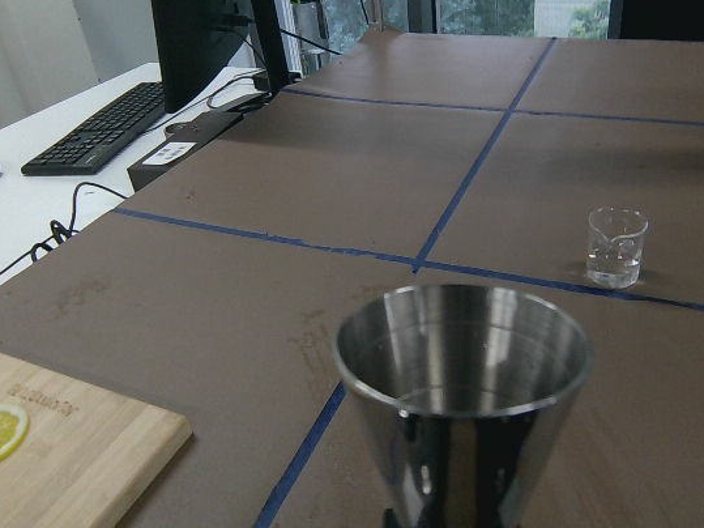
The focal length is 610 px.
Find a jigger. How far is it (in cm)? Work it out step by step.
Location: (448, 456)
Opposite edges: (353, 406), (570, 406)
Size in pixels = 570 − 353 = 217 px
Physical size ≈ 7.7 cm
Depth = focal length × physical size / size in pixels = 610 × 7.7 / 217 = 21.6 cm
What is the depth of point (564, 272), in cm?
56.6
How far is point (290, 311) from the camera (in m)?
0.55
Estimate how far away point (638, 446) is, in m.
0.40
